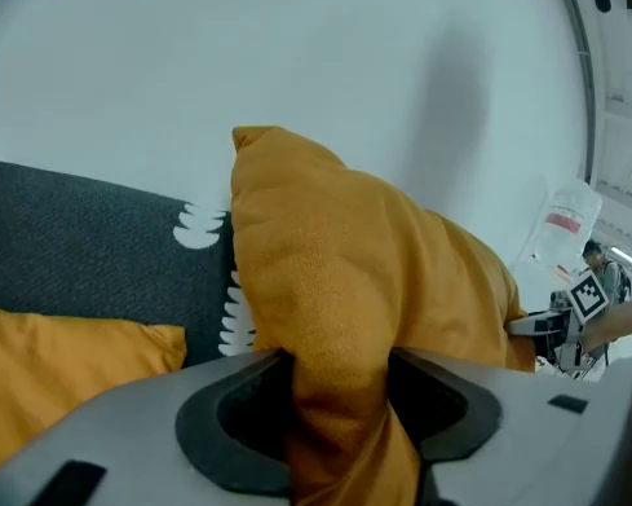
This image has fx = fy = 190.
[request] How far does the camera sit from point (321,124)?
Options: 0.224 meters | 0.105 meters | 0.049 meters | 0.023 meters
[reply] 0.224 meters
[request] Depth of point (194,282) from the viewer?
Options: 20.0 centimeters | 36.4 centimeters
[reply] 20.0 centimeters
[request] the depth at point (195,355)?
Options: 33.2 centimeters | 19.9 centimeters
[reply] 19.9 centimeters
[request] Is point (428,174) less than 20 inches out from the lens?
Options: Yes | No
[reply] Yes
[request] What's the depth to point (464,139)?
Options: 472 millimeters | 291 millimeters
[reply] 291 millimeters
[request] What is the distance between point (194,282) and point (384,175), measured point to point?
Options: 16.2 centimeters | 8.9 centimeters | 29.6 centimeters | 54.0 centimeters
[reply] 29.6 centimeters
